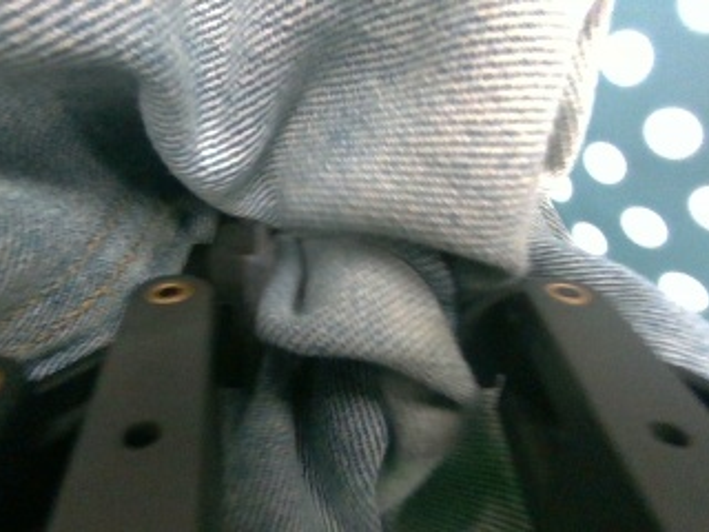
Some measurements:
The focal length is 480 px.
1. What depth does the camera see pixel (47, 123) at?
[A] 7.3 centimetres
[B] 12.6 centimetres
A
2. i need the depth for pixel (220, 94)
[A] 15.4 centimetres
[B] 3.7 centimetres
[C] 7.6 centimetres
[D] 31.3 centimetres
C
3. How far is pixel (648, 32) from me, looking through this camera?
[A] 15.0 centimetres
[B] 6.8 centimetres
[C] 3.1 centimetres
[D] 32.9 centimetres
A
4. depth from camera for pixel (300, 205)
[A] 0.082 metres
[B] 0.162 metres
A
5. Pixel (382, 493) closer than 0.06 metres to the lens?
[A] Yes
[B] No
B
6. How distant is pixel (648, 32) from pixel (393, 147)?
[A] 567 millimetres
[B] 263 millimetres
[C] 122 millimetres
C
